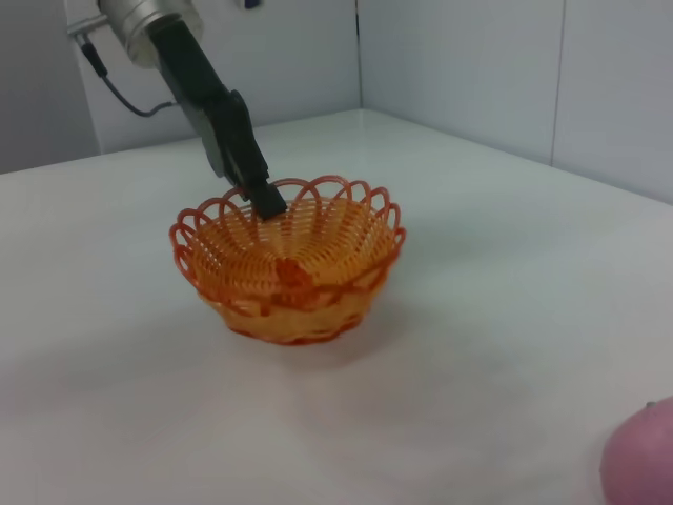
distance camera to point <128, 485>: 12.2 inches
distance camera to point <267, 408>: 14.0 inches
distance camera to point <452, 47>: 32.0 inches
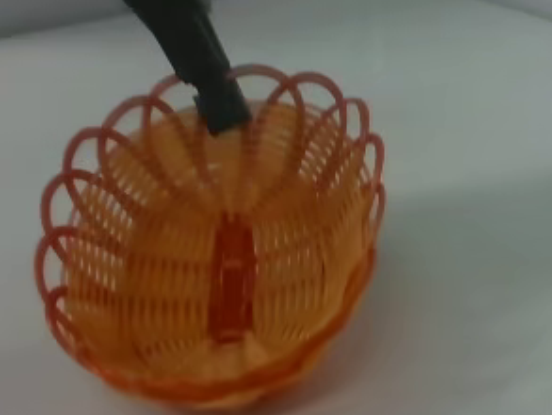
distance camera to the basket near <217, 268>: 17.6 inches
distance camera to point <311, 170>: 18.3 inches
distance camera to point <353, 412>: 15.6 inches
